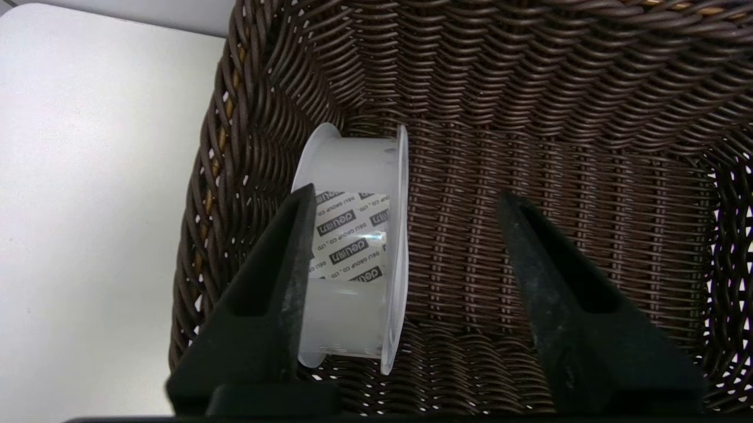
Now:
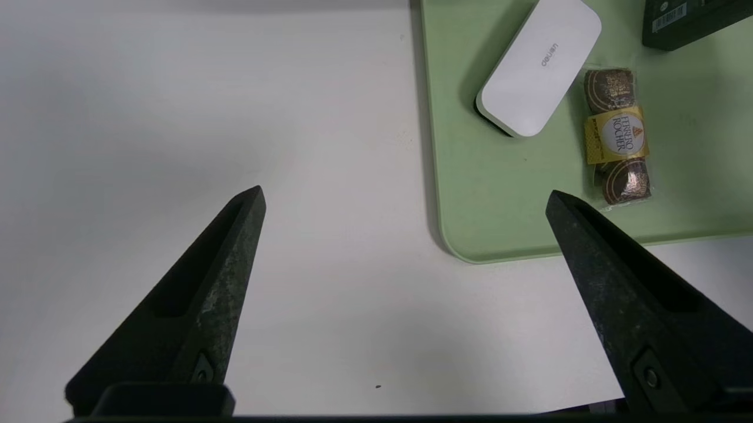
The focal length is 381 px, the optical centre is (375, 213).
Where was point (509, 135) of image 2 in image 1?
out of view
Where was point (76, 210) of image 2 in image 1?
out of view
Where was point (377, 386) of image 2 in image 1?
out of view
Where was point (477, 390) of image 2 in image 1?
out of view
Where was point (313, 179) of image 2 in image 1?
out of view
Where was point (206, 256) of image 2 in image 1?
on the gripper
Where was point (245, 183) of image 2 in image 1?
out of view
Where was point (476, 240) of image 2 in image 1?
out of view
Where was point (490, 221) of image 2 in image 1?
out of view
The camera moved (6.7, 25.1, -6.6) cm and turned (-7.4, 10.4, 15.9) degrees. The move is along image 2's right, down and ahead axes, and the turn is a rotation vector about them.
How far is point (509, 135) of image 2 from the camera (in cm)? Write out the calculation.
Same point in image 1: out of view, so can't triangulate
Depth ~ 33.7 cm
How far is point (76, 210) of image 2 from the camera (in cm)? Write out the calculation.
Same point in image 1: out of view, so can't triangulate
Depth ~ 28.5 cm
